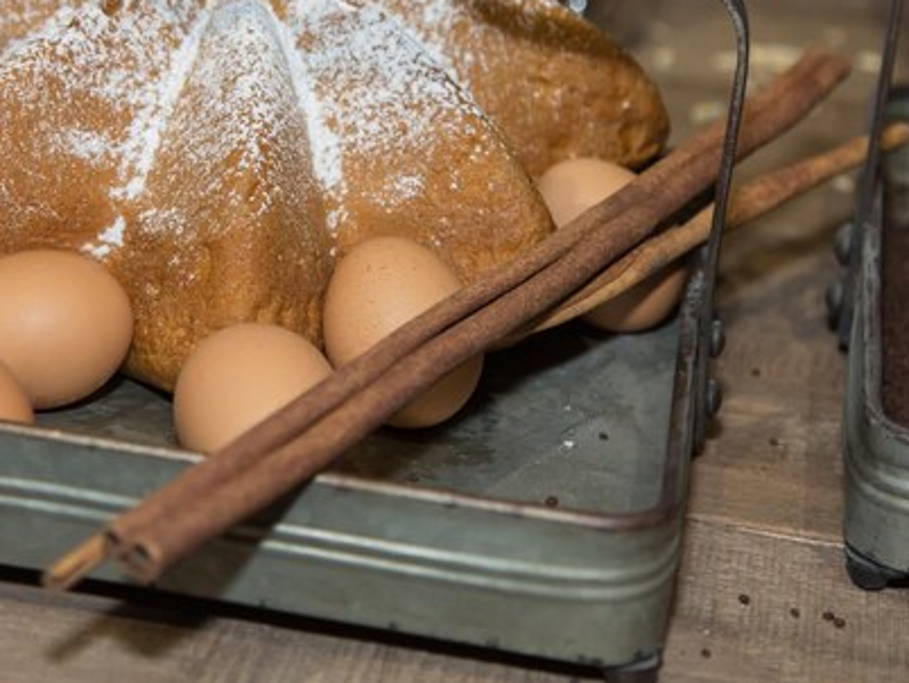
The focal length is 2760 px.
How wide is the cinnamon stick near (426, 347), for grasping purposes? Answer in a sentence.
The span of the cinnamon stick near (426, 347) from edge to edge is 15mm.
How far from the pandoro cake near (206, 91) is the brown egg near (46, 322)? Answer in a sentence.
The distance of the brown egg near (46, 322) from the pandoro cake near (206, 91) is about 99mm.
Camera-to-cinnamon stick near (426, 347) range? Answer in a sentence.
From the viewpoint of this photo, the cinnamon stick near (426, 347) is 789mm away.
